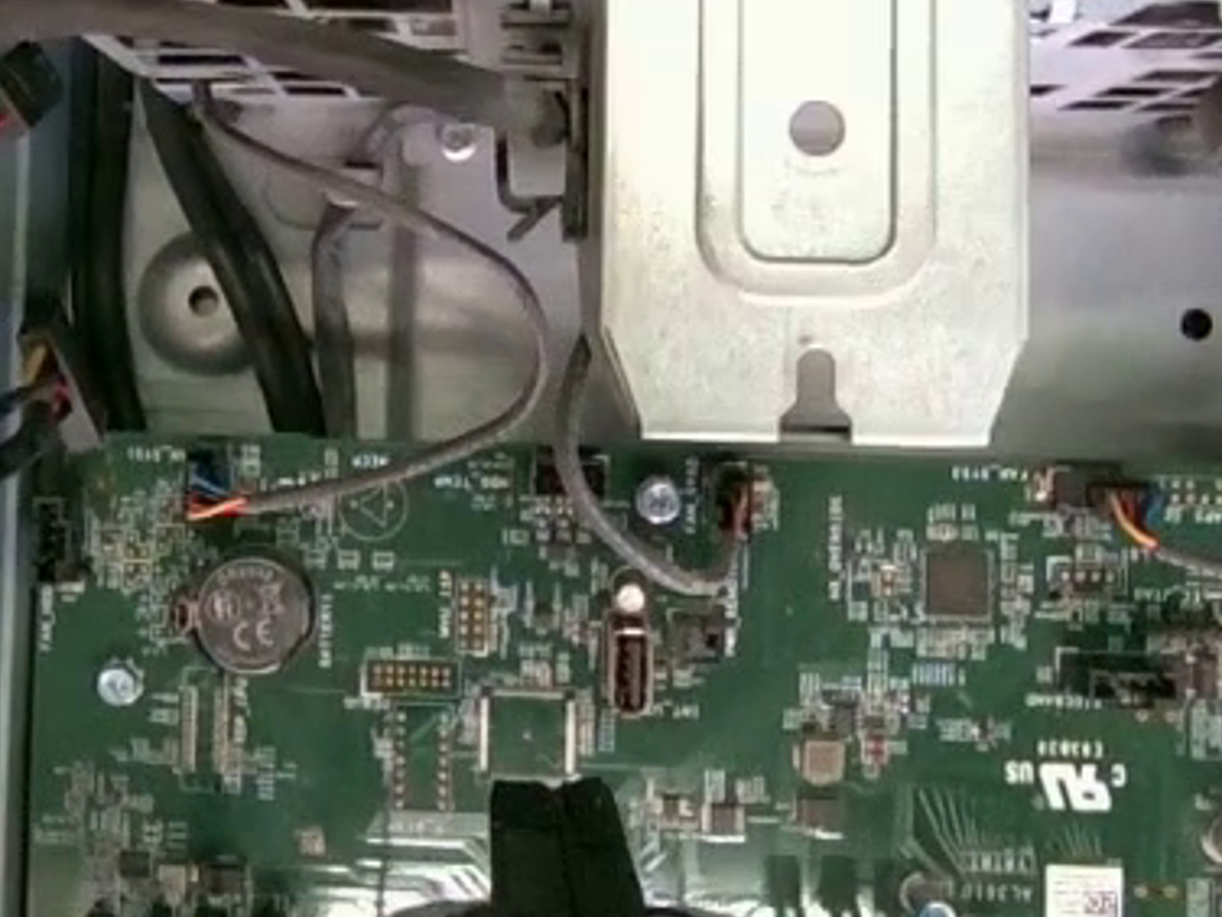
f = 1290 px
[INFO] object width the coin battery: 0.020 m
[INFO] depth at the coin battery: 0.221 m
